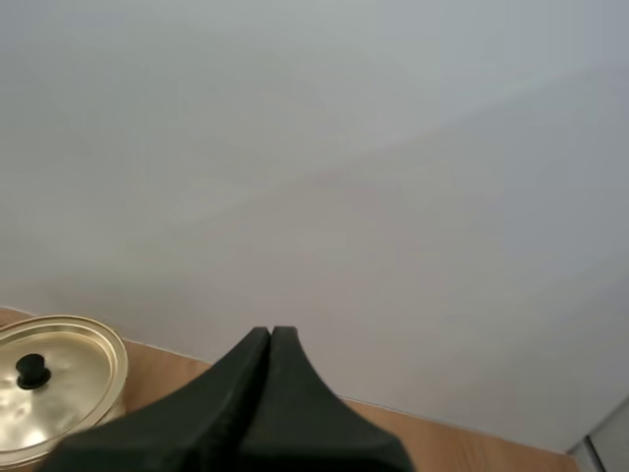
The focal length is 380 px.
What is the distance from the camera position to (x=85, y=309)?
0.504 m

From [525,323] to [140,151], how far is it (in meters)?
0.437

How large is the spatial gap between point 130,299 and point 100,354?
81mm

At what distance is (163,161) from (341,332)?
273 mm

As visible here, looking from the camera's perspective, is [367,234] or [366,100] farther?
[367,234]

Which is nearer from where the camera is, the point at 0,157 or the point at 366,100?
the point at 366,100

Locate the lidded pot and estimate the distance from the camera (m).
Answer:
(54, 378), 0.388 m

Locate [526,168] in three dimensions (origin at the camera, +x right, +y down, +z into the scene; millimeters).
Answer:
(179, -61, 324)

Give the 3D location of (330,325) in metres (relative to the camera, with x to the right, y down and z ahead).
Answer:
(0.016, 0.102, 0.453)

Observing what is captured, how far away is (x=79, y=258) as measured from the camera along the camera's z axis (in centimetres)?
45.5

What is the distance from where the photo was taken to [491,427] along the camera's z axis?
0.511 metres

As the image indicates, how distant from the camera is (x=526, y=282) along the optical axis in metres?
0.383

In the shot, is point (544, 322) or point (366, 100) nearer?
point (366, 100)

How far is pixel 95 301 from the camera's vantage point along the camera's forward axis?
1.615 feet

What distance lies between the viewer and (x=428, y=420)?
1.718 feet

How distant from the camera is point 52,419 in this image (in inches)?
14.05

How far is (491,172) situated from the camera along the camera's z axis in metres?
0.329

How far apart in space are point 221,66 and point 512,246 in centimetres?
31.1
